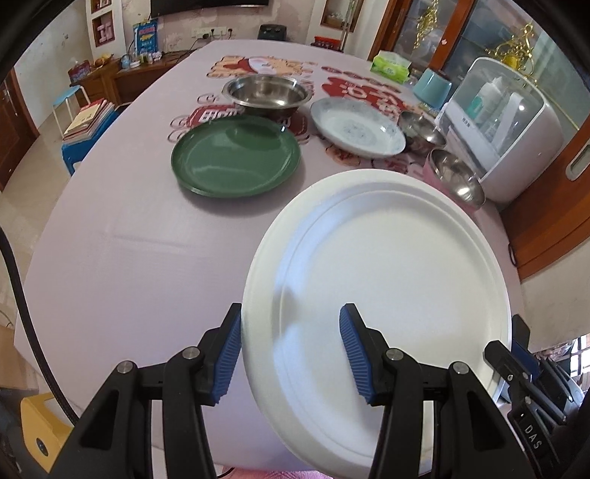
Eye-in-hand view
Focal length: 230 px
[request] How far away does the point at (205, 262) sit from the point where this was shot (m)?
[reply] 0.220 m.
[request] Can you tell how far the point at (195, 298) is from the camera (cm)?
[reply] 20.1 cm.
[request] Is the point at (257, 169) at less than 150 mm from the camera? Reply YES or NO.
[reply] NO.
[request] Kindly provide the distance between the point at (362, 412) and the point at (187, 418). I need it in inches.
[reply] 3.8 in.
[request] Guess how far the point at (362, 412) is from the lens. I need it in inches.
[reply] 3.8 in.
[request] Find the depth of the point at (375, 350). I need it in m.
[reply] 0.073 m.
